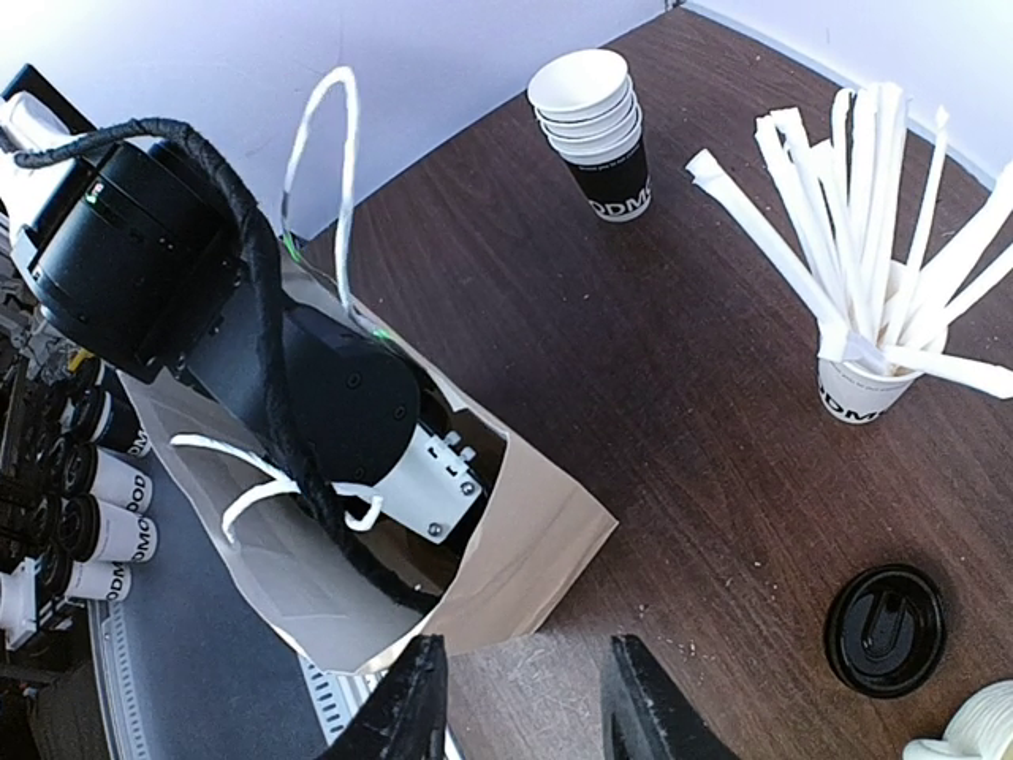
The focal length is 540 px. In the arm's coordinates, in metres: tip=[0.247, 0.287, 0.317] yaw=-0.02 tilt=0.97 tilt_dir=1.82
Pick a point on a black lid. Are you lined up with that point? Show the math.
Black lid: pixel (884, 632)
Where the gripper would land, going straight down: (675, 645)
Error right in the picture ≈ 0.147 m
Error up in the picture ≈ -0.015 m, after correcting for the viewing angle (in raw pixels, the point is above the landing spot)
Picture right, in the arm's axes = (cos(yaw), sin(yaw)) = (cos(-0.02), sin(-0.02)) = (1.000, -0.020)
Picture up, in the arm's axes = (-sin(yaw), cos(yaw)) = (0.020, 1.000)
Move = error right × picture right + error up × picture up = 0.147 × (1.000, -0.020) + (-0.015) × (0.020, 1.000) = (0.147, -0.018) m
Goal = tip + move = (0.247, 0.287) + (0.147, -0.018) = (0.394, 0.269) m
Length of the move = √(0.147² + (-0.018)²) = 0.148 m
Lined up (within 0.02 m)? 0.148 ≥ 0.02, so no
